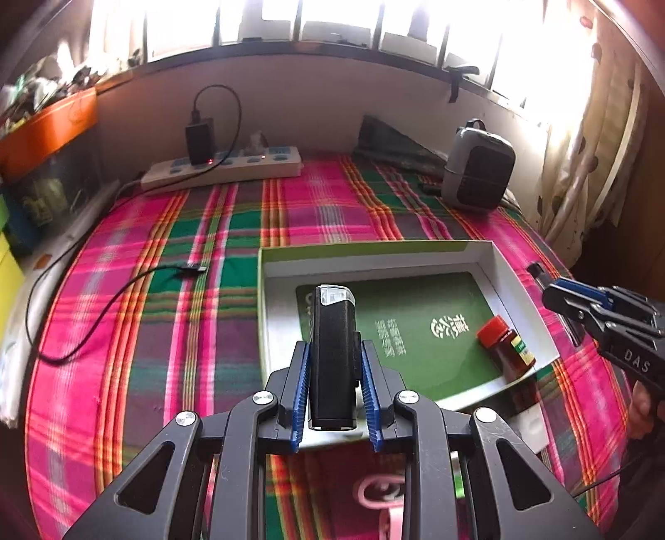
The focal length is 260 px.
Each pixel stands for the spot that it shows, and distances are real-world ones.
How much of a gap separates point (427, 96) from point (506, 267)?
37.9cm

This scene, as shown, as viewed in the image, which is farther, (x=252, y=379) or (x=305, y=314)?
(x=305, y=314)

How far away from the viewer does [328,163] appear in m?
0.411

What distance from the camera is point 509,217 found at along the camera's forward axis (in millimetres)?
388

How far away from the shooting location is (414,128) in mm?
426

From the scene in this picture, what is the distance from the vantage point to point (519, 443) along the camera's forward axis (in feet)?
0.156

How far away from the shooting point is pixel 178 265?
0.210 m

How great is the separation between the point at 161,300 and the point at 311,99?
0.393 metres

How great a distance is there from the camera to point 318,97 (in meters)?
0.362

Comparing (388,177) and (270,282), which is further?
(388,177)

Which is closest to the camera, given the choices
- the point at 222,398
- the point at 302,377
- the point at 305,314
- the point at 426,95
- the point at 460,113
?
the point at 302,377

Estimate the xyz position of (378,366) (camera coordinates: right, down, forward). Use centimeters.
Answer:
(1.8, 3.3, 9.7)

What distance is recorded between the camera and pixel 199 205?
11.53 inches

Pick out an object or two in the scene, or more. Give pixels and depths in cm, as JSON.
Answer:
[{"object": "red-capped jar", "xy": [505, 347], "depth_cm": 16.7}, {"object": "black lighter", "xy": [333, 353], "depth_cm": 10.7}, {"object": "green booklet", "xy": [416, 324], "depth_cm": 20.4}, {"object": "shallow white box", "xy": [507, 286], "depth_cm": 22.2}, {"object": "plaid cloth", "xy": [208, 232], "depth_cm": 25.7}]

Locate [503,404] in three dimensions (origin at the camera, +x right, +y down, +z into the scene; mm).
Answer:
(143, 102, 160)

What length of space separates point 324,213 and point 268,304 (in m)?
0.140

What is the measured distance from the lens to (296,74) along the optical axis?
32.3 cm

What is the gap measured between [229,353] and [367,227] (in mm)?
202
